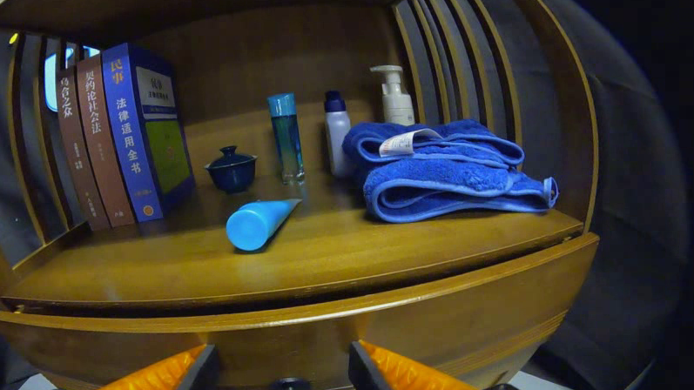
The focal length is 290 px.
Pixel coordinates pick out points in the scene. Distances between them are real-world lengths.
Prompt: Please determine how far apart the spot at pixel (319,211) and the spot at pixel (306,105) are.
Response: 26.9 centimeters

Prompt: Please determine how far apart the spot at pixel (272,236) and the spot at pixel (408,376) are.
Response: 15.2 centimeters

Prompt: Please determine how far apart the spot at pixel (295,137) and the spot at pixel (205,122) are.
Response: 17.5 centimeters

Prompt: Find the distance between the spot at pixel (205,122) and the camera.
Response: 41.6 centimeters

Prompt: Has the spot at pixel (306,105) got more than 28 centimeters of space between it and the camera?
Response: Yes

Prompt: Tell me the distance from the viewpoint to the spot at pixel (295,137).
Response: 37.0 centimeters

